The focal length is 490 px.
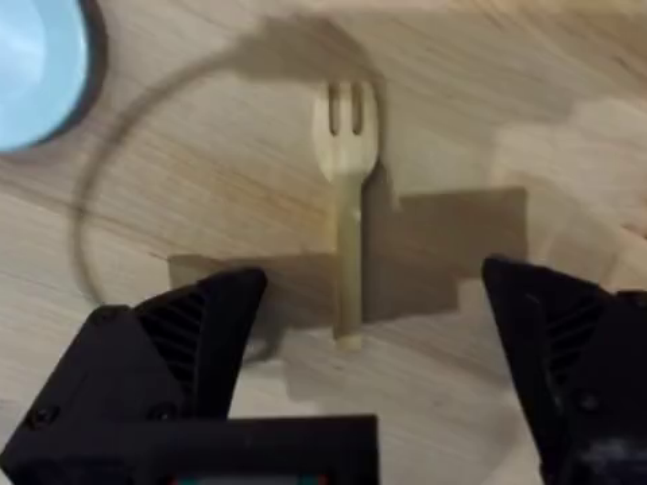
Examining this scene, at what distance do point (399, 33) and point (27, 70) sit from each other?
13.1cm

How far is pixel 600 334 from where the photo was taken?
137 mm

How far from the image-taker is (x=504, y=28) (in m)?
0.179

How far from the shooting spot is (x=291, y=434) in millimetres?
114

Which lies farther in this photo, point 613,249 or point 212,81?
point 613,249

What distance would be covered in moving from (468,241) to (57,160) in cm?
16.5

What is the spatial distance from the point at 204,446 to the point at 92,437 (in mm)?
30

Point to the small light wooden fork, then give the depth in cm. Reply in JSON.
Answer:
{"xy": [349, 202], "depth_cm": 19.7}

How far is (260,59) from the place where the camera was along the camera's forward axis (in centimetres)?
18.3

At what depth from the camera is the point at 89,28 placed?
0.564 ft

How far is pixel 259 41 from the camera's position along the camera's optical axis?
18.1cm

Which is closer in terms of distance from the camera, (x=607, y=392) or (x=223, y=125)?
(x=607, y=392)

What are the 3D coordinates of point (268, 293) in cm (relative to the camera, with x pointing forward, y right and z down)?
(21.3, -2.3, 2.2)

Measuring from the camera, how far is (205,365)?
0.168m

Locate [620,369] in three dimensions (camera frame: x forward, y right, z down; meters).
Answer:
(0.124, 0.078, 0.034)

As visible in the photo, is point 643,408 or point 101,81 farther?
point 101,81

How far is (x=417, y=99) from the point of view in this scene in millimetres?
187

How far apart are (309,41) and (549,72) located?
0.093m
